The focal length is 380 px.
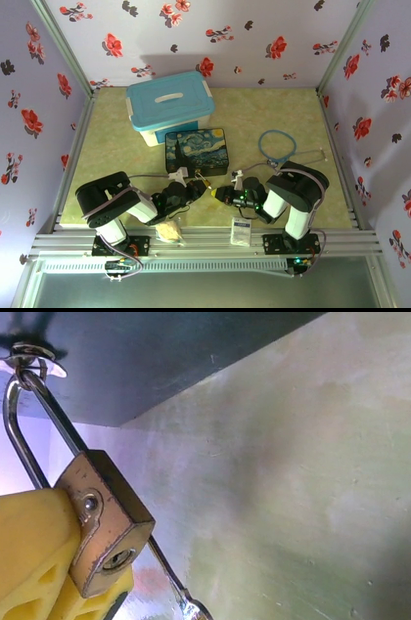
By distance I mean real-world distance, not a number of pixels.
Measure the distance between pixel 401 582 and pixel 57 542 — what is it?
0.074 metres

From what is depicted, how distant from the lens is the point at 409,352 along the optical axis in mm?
69

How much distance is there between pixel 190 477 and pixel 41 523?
64 millimetres

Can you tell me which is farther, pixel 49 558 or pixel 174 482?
pixel 174 482

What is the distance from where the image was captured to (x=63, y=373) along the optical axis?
13.2 centimetres

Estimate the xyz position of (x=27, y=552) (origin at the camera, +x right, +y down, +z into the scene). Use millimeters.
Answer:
(-42, 20, 87)

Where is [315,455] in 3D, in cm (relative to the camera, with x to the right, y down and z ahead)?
(2.5, -0.2, 8.7)

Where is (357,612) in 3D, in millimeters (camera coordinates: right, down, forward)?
(30, 29, 72)

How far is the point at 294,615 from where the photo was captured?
87 millimetres

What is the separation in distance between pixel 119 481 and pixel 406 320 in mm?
69

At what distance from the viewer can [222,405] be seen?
0.126m

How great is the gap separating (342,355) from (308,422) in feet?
0.052

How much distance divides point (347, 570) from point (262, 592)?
0.098 feet

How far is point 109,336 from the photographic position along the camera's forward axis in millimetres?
105

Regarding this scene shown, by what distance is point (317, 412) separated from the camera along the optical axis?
0.287ft

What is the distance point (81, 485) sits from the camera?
0.093m

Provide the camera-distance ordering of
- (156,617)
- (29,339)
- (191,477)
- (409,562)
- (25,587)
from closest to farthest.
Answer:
1. (409,562)
2. (25,587)
3. (29,339)
4. (191,477)
5. (156,617)

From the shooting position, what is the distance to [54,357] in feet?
0.383

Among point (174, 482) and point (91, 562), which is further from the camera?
point (174, 482)

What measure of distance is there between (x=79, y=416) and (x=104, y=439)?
0.243 feet

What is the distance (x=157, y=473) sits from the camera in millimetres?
174

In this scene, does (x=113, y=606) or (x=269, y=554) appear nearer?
(x=269, y=554)

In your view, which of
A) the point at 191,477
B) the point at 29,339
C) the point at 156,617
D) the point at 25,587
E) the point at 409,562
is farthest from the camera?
the point at 156,617
